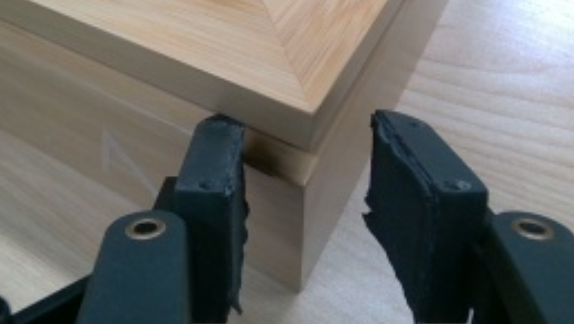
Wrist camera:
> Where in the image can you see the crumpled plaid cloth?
I can't see the crumpled plaid cloth here.
> Relative to the camera, is point x=485, y=271 farther off than point x=25, y=18?
no
> At what distance from the camera does the box seen at x=132, y=21 appear, in cm?
The distance from the camera to the box seen at x=132, y=21 comes out to 9.1cm.
